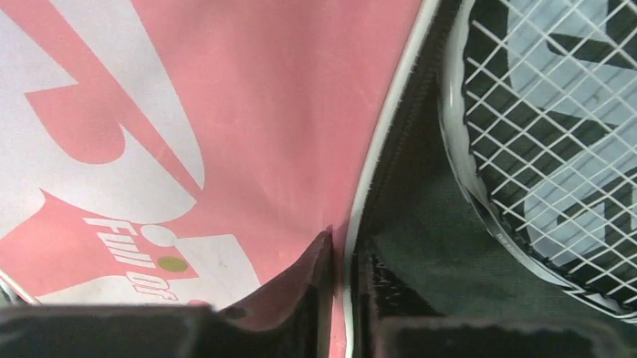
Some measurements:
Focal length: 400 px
Q: Dragging the white racket seen at x=597, y=80 to the right in the image: away from the centre or toward the centre?
A: away from the centre
Q: Pushing it toward the image centre, which direction does the pink SPORT cover seen at x=183, y=87 go: right or left?
A: right
Q: Which way should the camera turn, right or left, for the white racket seen at x=597, y=80 to still be visible after whatever is at the centre of the current view has left the frame?
A: right
Q: Which vertical line of a 3x3 composition grid lies farther from the pink SPORT cover seen at x=183, y=87: right or left?
A: right
